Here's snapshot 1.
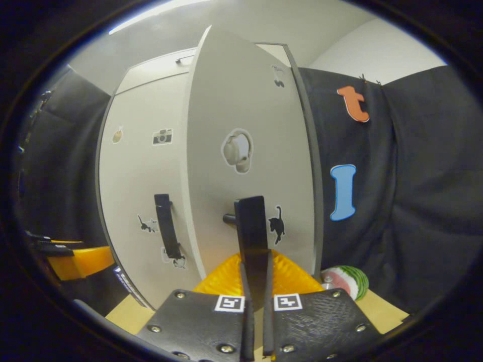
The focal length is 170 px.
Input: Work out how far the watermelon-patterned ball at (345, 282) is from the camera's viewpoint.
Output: approx. 42.3 cm
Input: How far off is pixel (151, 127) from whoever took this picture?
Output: approx. 28.8 cm
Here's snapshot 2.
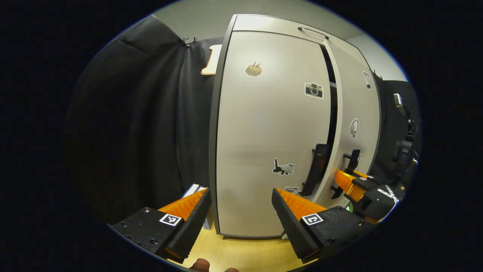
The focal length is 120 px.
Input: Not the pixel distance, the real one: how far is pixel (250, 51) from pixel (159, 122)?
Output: approx. 56.6 cm
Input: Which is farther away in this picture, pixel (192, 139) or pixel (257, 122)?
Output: pixel (192, 139)
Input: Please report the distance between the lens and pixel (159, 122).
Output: approx. 52.2 cm
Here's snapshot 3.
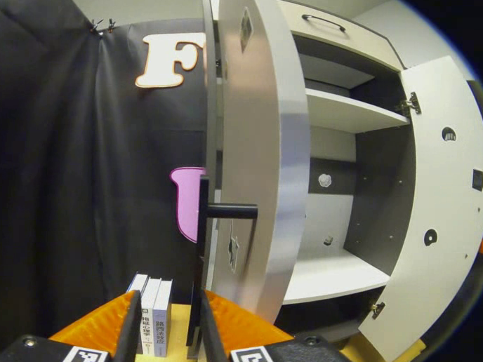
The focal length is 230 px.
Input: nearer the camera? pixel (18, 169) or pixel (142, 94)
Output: pixel (18, 169)
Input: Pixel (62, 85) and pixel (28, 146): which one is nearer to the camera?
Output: pixel (28, 146)
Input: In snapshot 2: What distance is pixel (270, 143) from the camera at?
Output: approx. 23.3 cm
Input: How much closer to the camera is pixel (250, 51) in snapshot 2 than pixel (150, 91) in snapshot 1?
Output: 8.8 cm
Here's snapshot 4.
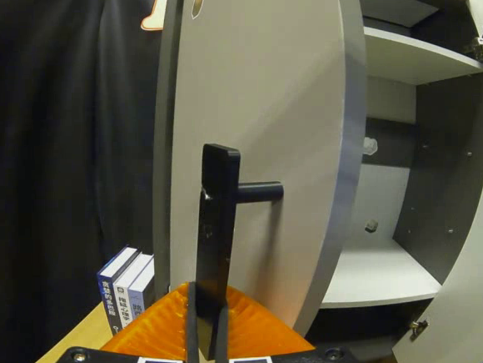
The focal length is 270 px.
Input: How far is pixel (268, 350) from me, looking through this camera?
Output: approx. 7.3 cm
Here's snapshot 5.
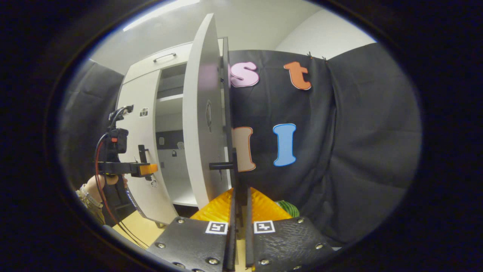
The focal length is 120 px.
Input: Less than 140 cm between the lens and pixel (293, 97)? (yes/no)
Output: yes
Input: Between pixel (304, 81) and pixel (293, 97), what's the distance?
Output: approx. 18.6 cm
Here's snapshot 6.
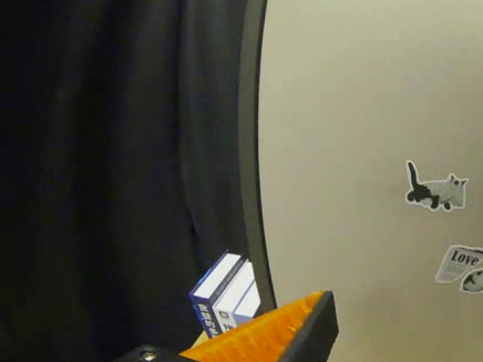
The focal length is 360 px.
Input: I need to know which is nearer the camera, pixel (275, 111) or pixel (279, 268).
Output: pixel (275, 111)
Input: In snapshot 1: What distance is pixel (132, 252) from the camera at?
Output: approx. 28.9 cm
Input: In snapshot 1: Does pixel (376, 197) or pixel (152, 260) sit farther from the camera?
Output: pixel (376, 197)
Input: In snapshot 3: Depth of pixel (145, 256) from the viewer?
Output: approx. 25.8 cm
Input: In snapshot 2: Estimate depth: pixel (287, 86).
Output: approx. 21.2 cm
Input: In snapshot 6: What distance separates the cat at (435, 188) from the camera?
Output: approx. 23.9 cm
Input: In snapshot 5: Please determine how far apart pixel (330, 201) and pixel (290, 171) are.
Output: approx. 60.9 cm
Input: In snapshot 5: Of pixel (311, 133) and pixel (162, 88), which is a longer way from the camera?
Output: pixel (311, 133)
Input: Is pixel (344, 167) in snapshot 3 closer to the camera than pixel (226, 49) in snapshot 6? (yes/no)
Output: yes
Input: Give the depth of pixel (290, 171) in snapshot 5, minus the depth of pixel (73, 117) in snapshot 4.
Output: 52.1 cm
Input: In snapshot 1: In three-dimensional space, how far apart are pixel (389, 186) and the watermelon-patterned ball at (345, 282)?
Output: approx. 66.2 cm
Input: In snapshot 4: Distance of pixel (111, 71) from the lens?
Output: approx. 26.2 cm
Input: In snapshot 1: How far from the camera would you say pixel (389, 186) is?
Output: approx. 63.9 cm
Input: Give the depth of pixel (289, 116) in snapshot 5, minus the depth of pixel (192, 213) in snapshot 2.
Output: 64.0 cm
